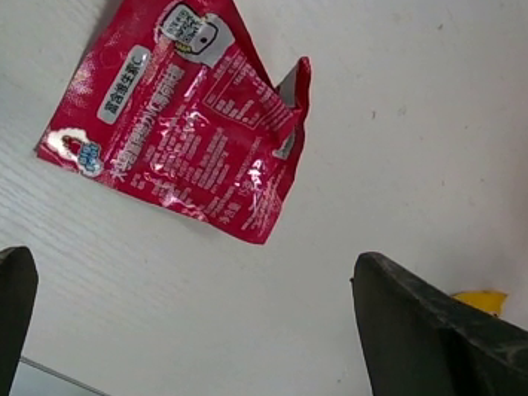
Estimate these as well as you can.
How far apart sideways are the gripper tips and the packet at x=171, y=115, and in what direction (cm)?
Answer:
The lateral move that lines the hand up with the packet at x=171, y=115 is 1.1 centimeters left.
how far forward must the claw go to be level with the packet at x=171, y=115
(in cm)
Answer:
In the pointing direction, the distance still to close between the jaws and the packet at x=171, y=115 is 8.4 centimeters.
